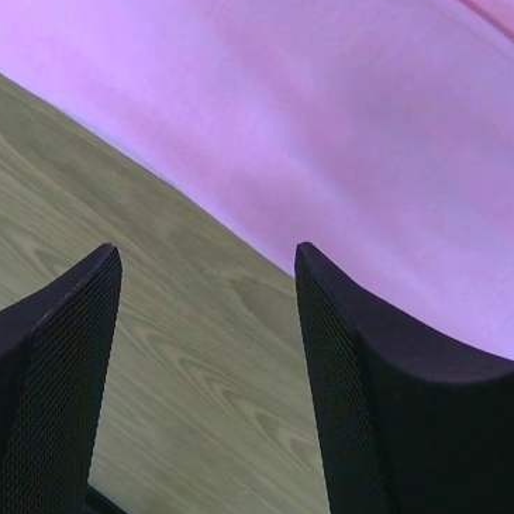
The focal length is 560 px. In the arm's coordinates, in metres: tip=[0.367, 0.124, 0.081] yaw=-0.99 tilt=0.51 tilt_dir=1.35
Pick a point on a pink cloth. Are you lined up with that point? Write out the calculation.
Pink cloth: at (383, 49)
Spot straight below the gripper: (270, 162)
Gap right in the image: about 0.035 m
Gap up in the image: about 0.044 m
Image right, in the arm's axes = (cos(yaw), sin(yaw)) = (cos(-0.99), sin(-0.99)) = (0.549, -0.836)
Image up, in the arm's axes = (-sin(yaw), cos(yaw)) = (0.836, 0.549)
Move = gap right * image right + gap up * image up = 0.035 * (0.549, -0.836) + 0.044 * (0.836, 0.549) = (0.056, -0.005) m
New position = tip + move = (0.367, 0.124) + (0.056, -0.005) = (0.423, 0.119) m
Distance to move = sqrt(0.056^2 + (-0.005)^2) = 0.056 m
Lined up (within 0.02 m)? 0.056 >= 0.02, so no
